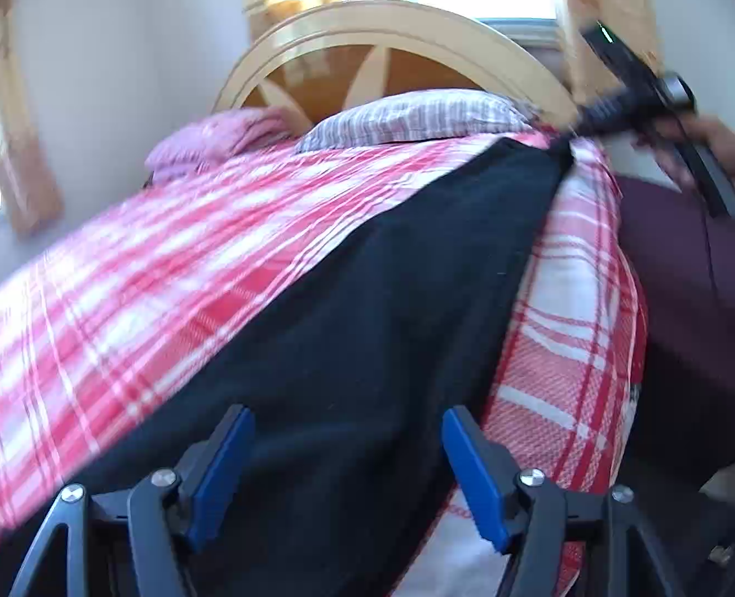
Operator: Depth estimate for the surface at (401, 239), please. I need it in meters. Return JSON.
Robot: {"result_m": 0.235}
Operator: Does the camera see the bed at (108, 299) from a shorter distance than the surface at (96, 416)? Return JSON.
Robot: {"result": false}
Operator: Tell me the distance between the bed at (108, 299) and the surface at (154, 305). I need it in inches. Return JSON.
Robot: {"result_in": 4.5}
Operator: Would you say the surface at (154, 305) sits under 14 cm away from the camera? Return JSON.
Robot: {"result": false}
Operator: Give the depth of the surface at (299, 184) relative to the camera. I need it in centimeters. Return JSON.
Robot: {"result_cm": 58.6}
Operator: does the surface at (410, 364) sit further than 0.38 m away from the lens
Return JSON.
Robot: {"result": false}
